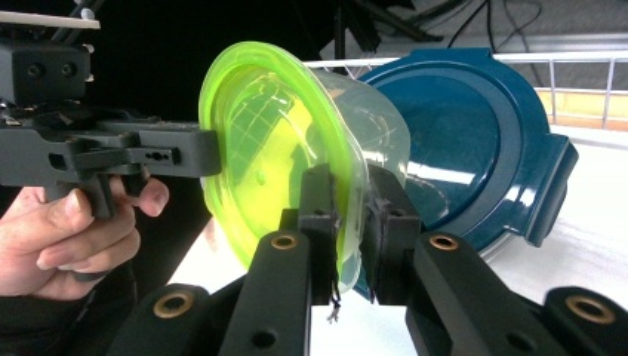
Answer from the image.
[INFO] depth to pixel (x=467, y=27) (centimetres): 146.9
[INFO] distance camera to pixel (x=83, y=76) (centimetres): 20.3
[INFO] camera range to pixel (x=480, y=198) (centimetres): 16.0
[INFO] pixel (x=482, y=275) observed depth (centimetres): 5.9
[INFO] camera depth of pixel (x=28, y=46) (centimetres): 17.2
[INFO] further back: pixel (x=556, y=298) or pixel (x=415, y=66): pixel (x=415, y=66)
